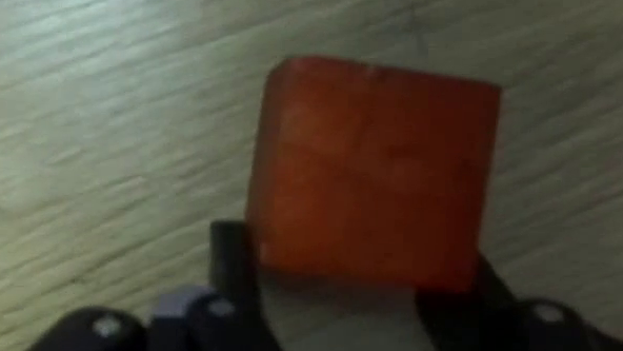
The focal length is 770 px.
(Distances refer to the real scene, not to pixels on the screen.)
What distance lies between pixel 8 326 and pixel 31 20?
2.81 inches

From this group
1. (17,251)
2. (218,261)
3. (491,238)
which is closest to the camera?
(218,261)

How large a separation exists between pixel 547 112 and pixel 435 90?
0.170 feet

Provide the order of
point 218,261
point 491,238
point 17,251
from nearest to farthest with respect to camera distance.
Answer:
point 218,261 < point 17,251 < point 491,238

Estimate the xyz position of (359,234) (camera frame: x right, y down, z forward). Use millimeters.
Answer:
(9, 11, 149)

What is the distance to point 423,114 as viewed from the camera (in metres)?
0.152

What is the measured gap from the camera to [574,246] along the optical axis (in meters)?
0.195

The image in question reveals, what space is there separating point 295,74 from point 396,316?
68mm

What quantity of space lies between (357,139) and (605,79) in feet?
0.252

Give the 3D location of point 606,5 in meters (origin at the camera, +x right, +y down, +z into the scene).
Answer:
(0.067, -0.039, 0.197)

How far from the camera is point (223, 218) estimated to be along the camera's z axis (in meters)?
0.179

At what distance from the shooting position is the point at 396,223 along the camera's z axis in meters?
0.150

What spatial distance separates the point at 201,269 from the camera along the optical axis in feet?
0.585

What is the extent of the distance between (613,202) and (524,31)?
0.046 m

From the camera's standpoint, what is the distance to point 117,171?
0.573 feet

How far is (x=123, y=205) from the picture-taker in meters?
0.175

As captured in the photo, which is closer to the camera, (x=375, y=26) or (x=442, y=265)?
(x=442, y=265)

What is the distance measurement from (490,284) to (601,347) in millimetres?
21

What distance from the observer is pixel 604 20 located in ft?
0.645

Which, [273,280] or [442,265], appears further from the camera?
[273,280]

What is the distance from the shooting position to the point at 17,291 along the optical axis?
0.171 m

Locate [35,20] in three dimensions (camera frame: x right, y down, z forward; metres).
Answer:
(-0.063, -0.036, 0.171)

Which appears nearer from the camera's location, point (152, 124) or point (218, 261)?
point (218, 261)
